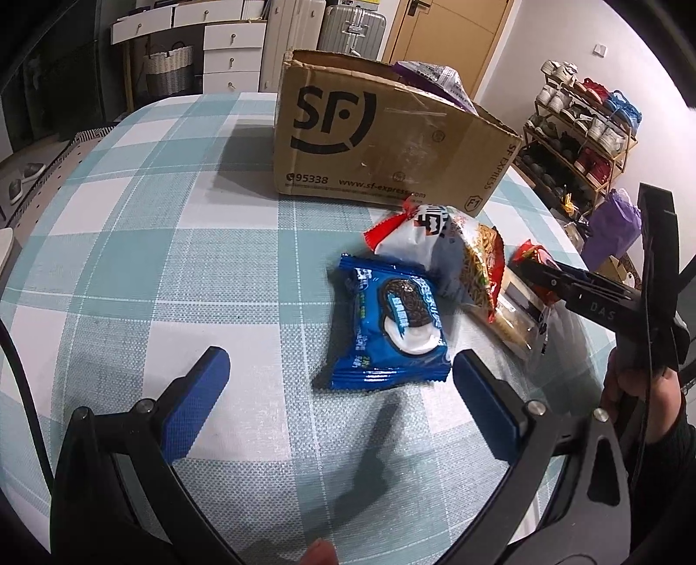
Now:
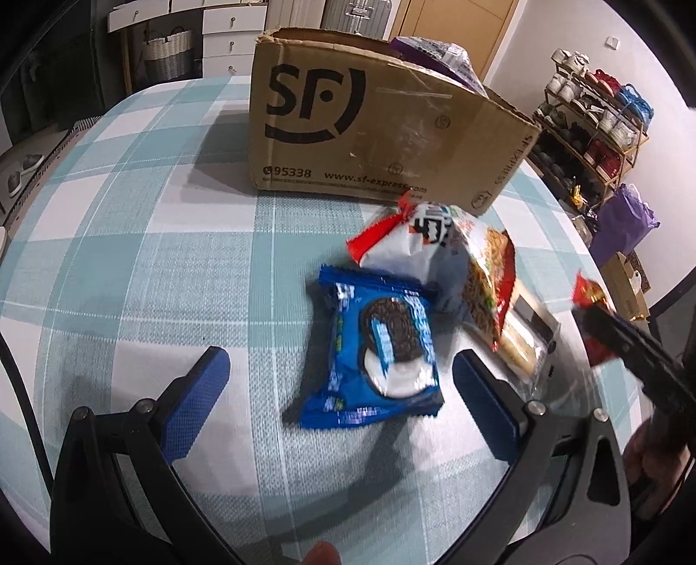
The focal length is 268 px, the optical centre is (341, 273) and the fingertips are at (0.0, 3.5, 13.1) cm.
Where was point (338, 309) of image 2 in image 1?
[358, 287]
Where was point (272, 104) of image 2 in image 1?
[298, 119]
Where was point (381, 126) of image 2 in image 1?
[387, 140]
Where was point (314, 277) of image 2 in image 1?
[334, 265]
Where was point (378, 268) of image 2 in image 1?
[390, 256]
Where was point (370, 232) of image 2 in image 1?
[382, 226]
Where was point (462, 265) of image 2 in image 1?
[458, 252]
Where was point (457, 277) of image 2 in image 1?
[455, 263]
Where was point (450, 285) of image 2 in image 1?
[449, 270]
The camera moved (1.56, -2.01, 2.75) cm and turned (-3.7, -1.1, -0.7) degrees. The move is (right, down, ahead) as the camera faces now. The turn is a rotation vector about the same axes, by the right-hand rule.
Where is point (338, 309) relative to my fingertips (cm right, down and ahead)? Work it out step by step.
In image 1: (358, 287)
Lens distortion: small
Corrected for the turn = (358, 287) rotated by (3.7, 1.1, 0.7) degrees = (363, 270)
Parallax in y = 270 - 309 = -39 px
Pixels from centre = 270 - 273 = -3 px
Depth = (focal length * move down - pixels from centre * move ahead) / parallax = (268 * (-2.01) - (-3) * 2.75) / (-39) = (-538.68 - (-8.25)) / (-39) = -530.43 / (-39) = 13.6 cm
Right of the camera = (x - centre x) * depth / focal length = (338 - 341) * 13.6 / 268 = -0.2 cm
Down from the camera = (y - centre y) * depth / focal length = (309 - 273) * 13.6 / 268 = 1.8 cm
Offset = (right, down, depth) - fingertips = (-0.2, 1.8, 13.6) - (0.0, 3.5, 13.1) = (-0.2, -1.7, 0.5) cm
Is that point where the fingertips would close? maybe
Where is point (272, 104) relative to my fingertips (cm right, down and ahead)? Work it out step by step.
In image 1: (298, 119)
Lens distortion: too large to triangulate
Depth: about 13.7 cm
Right of the camera: about -4.2 cm
Down from the camera: about -10.4 cm
Offset = (right, down, depth) - fingertips = (-4.2, -10.4, 13.7) - (0.0, 3.5, 13.1) = (-4.2, -13.9, 0.6) cm
Is that point where the fingertips would close? no
